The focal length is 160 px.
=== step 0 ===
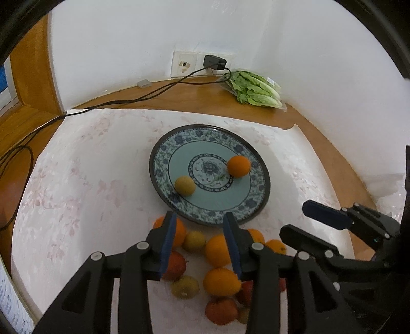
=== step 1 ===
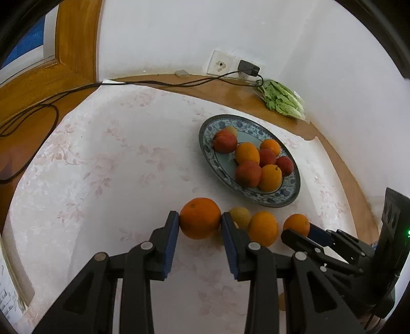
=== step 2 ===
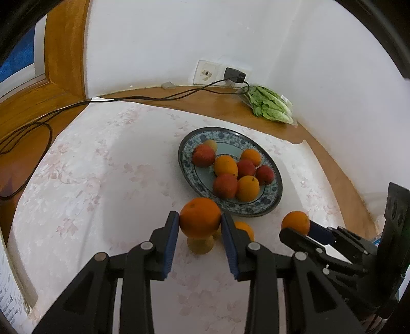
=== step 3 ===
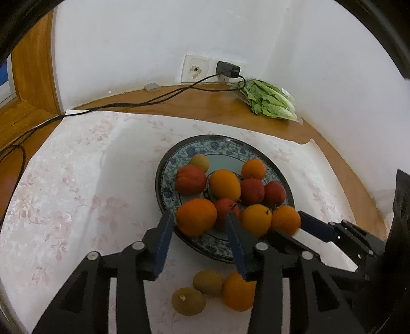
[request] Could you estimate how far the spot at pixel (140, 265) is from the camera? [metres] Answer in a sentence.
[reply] Its depth is about 0.067 metres.
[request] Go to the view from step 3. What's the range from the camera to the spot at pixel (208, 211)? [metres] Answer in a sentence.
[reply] I'd say 0.122 metres.
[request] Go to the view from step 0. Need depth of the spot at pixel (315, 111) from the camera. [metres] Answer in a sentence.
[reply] It's about 0.464 metres away.
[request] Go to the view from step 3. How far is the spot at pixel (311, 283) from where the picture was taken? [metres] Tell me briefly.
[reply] About 0.044 metres.
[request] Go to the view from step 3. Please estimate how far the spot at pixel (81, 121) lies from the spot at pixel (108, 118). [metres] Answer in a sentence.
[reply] I get 0.056 metres.
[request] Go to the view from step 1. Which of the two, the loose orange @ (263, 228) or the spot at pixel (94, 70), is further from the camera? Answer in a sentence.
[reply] The more distant is the spot at pixel (94, 70).
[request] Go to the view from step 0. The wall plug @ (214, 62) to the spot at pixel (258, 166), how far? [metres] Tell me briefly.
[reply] Best guess: 0.377 metres.
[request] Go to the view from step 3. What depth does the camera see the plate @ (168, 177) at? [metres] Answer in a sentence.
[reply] I'd say 0.171 metres.
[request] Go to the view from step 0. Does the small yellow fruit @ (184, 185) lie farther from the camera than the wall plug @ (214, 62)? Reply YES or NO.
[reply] NO
